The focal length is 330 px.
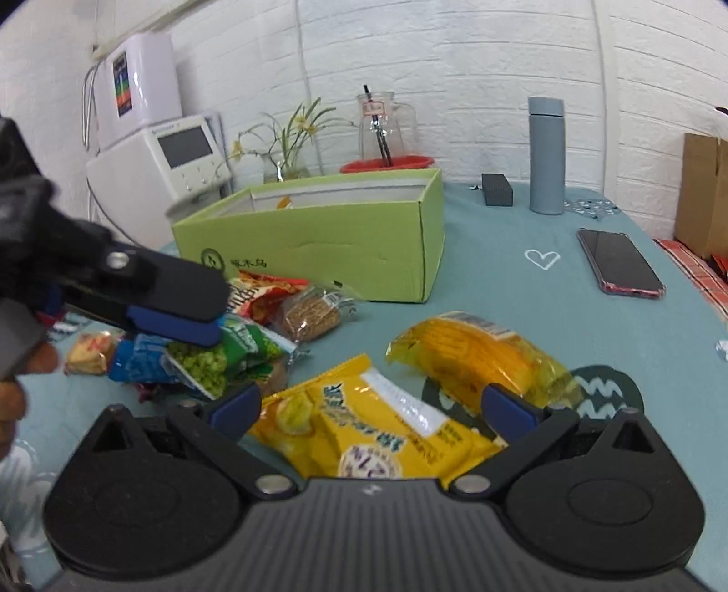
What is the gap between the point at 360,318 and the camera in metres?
0.292

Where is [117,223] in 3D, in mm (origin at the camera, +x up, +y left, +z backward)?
(244, 799, -801)

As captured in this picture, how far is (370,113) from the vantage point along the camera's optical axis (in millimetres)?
592

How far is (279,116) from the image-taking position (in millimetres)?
751

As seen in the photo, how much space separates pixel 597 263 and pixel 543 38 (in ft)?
1.787

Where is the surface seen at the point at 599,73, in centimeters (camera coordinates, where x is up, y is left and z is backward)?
(48.3, -47.2, -47.1)

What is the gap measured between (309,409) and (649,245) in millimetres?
471

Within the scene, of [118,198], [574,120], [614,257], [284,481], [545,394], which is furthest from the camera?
[118,198]

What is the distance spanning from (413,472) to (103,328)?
0.433 m

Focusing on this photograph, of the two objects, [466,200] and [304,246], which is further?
[466,200]

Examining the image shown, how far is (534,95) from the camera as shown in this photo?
0.558 meters

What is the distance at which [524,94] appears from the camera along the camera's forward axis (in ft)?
1.851

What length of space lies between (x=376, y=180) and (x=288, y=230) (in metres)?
0.164

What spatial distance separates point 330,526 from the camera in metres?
0.045

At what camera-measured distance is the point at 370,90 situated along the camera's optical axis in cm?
66.1

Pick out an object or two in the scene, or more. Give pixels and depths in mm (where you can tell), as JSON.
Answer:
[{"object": "red basin", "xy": [387, 164]}, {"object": "orange-yellow cake packet", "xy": [478, 355], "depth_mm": 178}, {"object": "phone", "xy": [619, 264], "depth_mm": 301}, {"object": "green box", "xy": [319, 246], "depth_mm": 294}, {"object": "black case", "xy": [497, 189], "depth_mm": 526}, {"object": "grey flask", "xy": [546, 155], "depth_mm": 438}]

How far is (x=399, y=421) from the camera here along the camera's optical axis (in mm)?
150
